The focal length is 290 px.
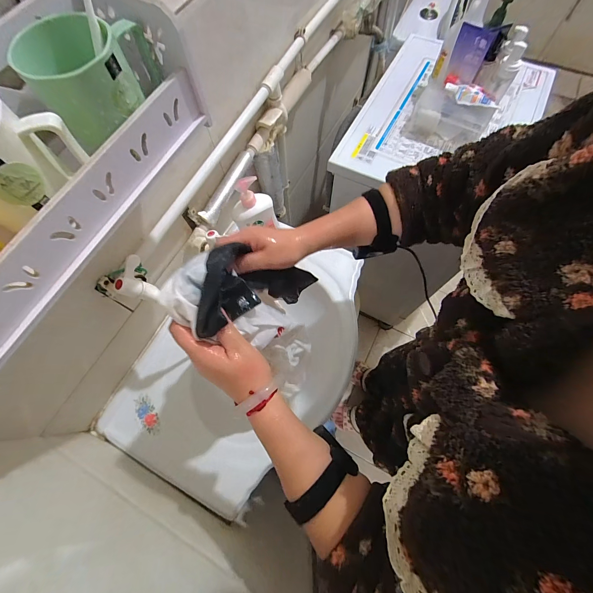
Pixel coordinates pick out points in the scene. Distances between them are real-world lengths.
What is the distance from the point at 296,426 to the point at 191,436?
0.373 meters

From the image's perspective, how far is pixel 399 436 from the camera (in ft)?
1.510

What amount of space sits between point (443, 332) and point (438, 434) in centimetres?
12.9

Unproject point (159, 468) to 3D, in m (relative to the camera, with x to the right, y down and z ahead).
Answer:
(-0.269, 0.337, 0.560)

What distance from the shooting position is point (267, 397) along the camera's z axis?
0.997ft

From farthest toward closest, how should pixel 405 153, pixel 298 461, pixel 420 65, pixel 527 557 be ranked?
pixel 420 65
pixel 405 153
pixel 298 461
pixel 527 557

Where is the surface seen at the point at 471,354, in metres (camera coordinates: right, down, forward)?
(0.130, 0.043, 0.212)

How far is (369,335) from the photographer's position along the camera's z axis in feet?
4.765

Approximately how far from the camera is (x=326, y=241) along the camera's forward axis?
39.9cm

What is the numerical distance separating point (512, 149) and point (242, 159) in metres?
0.533

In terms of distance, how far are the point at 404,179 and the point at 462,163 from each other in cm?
7.3

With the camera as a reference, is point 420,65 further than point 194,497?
Yes

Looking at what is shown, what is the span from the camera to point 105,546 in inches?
13.39

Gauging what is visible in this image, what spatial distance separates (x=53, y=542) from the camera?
311 mm

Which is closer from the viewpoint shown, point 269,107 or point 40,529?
point 40,529

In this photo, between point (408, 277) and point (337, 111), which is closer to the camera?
point (408, 277)

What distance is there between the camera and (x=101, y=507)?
40.4 centimetres

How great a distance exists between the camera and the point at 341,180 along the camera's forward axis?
74.8 centimetres

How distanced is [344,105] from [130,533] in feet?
4.960

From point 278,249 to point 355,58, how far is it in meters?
1.060

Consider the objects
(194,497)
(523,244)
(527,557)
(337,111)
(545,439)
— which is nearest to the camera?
(527,557)

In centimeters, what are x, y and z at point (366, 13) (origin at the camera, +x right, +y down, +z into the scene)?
(19.2, -77.1, 78.0)

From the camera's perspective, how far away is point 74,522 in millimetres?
352
